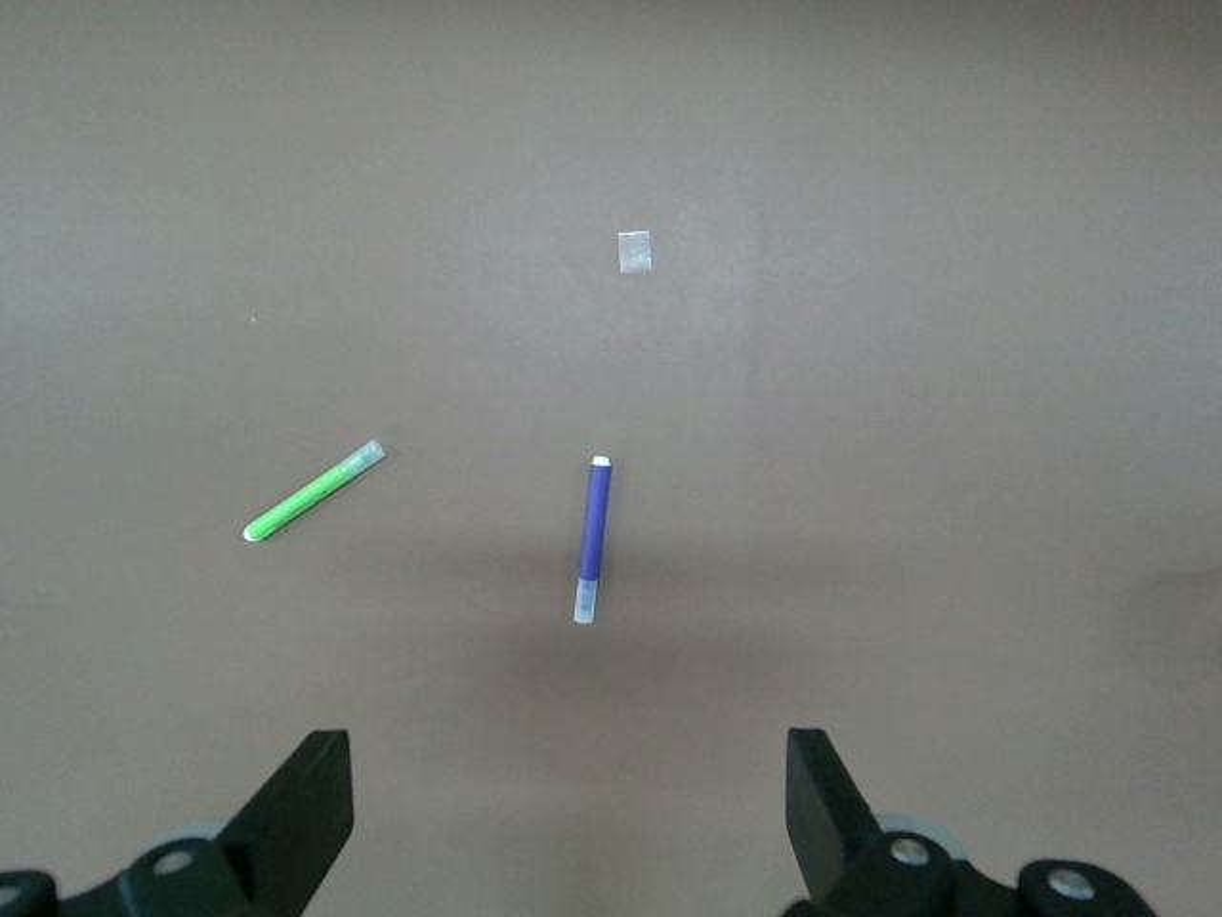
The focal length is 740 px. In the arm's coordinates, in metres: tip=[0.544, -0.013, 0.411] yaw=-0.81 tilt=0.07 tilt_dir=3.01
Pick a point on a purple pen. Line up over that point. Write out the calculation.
Purple pen: pixel (600, 469)
Going straight down, the gripper lands at: (634, 475)
Offset right in the picture ≈ -0.024 m
Offset up in the picture ≈ 0.006 m
Picture right, in the arm's axes = (cos(yaw), sin(yaw)) = (cos(-0.81), sin(-0.81)) = (0.689, -0.724)
Picture up, in the arm's axes = (-sin(yaw), cos(yaw)) = (0.724, 0.689)
Move = offset right × picture right + offset up × picture up = -0.024 × (0.689, -0.724) + 0.006 × (0.724, 0.689) = (-0.012, 0.022) m
Goal = tip + move = (0.544, -0.013) + (-0.012, 0.022) = (0.532, 0.009) m
Distance to move = √((-0.012)² + 0.022²) = 0.025 m
Lined up already (within 0.02 m)? 0.025 ≥ 0.02, so no
